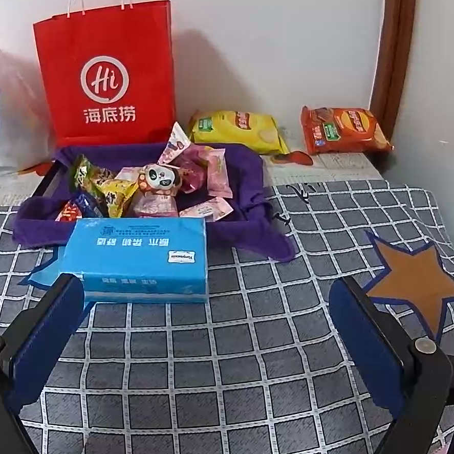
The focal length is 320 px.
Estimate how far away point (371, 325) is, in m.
0.08
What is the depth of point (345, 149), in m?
0.59
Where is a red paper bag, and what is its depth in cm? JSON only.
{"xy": [105, 62], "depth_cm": 46.4}
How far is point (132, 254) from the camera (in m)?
0.31
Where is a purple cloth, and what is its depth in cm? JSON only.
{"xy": [247, 229], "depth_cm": 37.6}
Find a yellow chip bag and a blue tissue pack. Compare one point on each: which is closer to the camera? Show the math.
Yellow chip bag: pixel (256, 131), depth ≈ 57.9 cm
Blue tissue pack: pixel (122, 258), depth ≈ 30.7 cm
Compare the depths: 30.7 < 57.9
Closer to the camera: blue tissue pack
